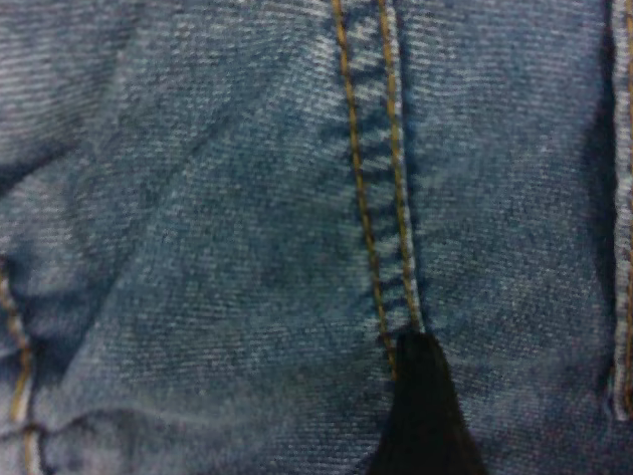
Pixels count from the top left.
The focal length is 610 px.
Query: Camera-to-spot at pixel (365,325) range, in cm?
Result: About 11.9 cm
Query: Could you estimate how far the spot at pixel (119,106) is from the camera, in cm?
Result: About 10.7 cm
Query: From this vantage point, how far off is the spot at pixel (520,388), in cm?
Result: About 12.7 cm
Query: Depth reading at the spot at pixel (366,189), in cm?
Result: About 11.3 cm
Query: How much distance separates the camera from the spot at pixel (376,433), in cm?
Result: About 12.3 cm
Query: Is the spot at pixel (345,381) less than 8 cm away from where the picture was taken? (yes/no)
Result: No
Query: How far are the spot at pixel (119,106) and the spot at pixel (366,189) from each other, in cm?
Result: About 4.6 cm
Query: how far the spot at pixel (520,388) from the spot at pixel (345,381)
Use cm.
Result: About 3.7 cm
